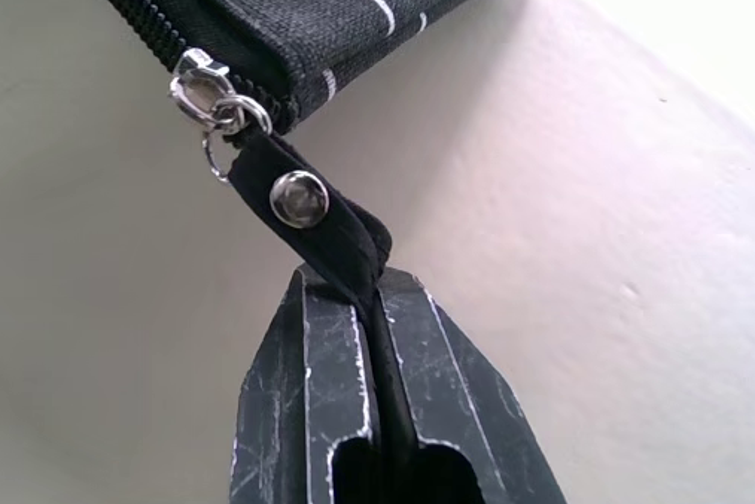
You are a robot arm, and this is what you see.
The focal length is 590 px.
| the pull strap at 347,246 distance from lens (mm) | 78 |
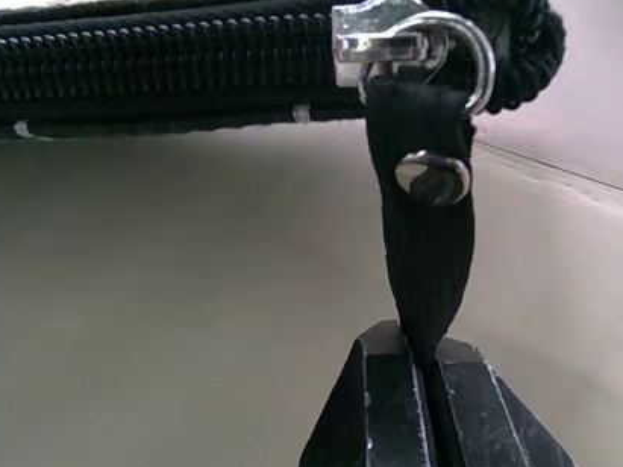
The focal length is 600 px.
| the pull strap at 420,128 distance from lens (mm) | 76 |
